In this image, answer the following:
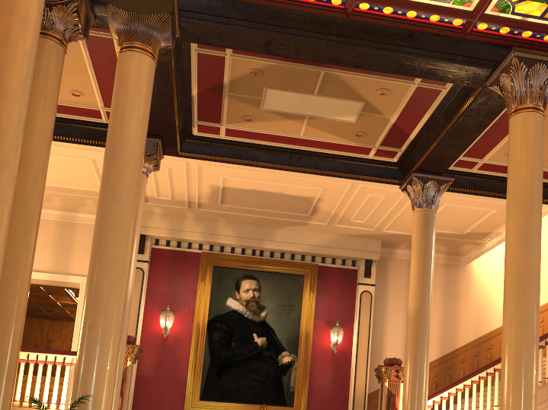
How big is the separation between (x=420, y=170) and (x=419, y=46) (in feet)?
9.67

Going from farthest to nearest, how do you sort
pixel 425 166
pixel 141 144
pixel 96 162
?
1. pixel 96 162
2. pixel 425 166
3. pixel 141 144

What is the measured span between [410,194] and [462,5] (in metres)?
3.73

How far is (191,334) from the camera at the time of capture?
13745mm

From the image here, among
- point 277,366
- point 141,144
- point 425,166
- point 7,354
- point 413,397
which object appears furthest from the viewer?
point 277,366

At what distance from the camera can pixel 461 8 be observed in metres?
6.91

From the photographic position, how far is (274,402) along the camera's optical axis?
1342 centimetres

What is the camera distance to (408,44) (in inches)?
284

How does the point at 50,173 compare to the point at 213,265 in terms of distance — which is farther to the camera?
the point at 213,265

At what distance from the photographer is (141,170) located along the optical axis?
6351mm

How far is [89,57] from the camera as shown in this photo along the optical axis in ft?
27.8

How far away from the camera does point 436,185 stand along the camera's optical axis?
9.91 metres

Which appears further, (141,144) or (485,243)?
(485,243)

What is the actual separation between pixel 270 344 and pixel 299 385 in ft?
3.53

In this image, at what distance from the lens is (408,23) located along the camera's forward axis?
7163 millimetres

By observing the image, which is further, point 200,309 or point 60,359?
point 200,309

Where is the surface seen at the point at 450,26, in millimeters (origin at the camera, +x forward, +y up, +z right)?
(7177, 1808, 1801)

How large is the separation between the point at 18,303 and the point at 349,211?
8118 millimetres

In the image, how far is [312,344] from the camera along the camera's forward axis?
45.7 ft

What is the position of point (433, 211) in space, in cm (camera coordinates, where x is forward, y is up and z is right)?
(989, -9, 237)

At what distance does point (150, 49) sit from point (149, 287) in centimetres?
811

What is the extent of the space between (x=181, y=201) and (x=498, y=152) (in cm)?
622

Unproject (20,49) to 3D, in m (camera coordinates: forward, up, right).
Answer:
(5.58, 1.17, -1.96)
